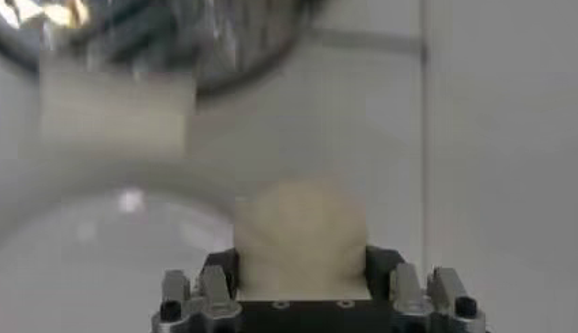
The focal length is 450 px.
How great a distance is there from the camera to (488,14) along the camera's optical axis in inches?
23.56

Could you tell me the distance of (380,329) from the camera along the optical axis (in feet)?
0.495

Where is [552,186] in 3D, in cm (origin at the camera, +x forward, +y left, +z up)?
(59.5, -34.9, -2.7)

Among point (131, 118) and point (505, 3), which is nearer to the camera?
point (131, 118)

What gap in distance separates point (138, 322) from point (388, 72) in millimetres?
390

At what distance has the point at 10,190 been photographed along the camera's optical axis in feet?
1.331

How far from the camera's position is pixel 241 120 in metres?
0.481

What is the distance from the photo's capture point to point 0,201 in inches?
15.84

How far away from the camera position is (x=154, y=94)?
0.259 meters

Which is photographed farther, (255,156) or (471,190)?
(471,190)

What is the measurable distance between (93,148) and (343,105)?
1.060ft

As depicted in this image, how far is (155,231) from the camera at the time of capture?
16.96 inches

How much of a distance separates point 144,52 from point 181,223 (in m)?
0.184

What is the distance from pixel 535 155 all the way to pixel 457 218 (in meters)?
0.153

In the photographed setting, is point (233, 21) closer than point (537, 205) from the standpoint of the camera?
Yes

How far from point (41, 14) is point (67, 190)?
0.184 m

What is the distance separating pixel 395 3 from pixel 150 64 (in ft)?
1.183

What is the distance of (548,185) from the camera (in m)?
0.593

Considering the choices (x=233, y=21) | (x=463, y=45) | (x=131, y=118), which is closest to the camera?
(x=131, y=118)

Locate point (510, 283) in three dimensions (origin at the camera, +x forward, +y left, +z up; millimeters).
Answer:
(558, -274, -144)

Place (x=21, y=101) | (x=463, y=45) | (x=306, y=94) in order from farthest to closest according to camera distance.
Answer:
(x=463, y=45)
(x=306, y=94)
(x=21, y=101)

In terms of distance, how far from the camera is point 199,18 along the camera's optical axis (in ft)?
1.076

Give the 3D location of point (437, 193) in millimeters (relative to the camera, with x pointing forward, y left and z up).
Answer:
(537, -176, -32)
